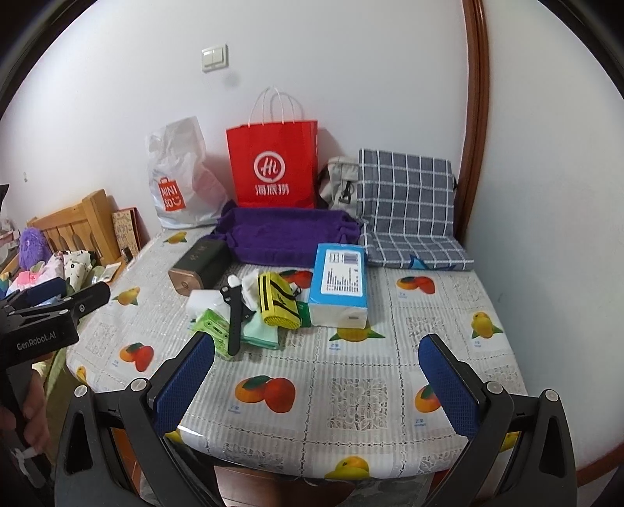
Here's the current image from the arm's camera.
Input: What's the distance between the surface at (362, 132) and the surface at (180, 164), in cm? Leave out the unit.
Output: 52.4
Input: What's the distance between the surface at (135, 226) and the surface at (389, 260), in cm? Leave out the unit.
Output: 102.0
Input: What's the distance between the surface at (140, 299) and the surface at (181, 271), in cm? Leave out the unit.
Output: 14.8
